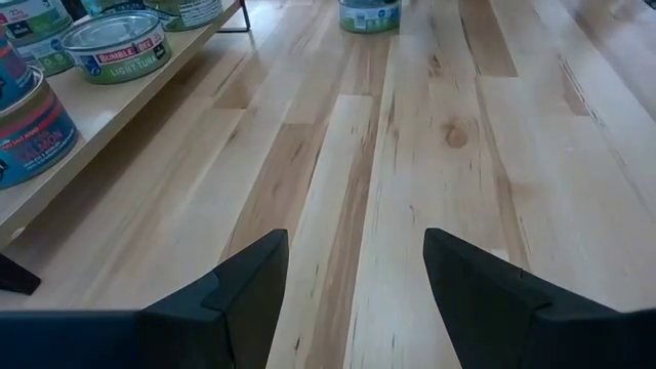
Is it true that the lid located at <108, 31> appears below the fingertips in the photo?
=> No.
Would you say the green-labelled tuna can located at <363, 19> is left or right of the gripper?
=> Right.
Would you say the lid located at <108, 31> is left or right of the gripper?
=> Left.
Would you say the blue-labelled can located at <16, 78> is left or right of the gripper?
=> Left.
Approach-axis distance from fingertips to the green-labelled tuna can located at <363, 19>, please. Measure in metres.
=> 0.377 m.
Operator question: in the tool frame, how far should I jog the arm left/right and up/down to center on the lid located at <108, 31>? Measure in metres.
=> 0.210 m to the left, 0.087 m up.
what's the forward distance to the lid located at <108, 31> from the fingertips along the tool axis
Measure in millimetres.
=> 226 mm.
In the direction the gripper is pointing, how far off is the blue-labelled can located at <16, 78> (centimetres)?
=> 11.0 cm.
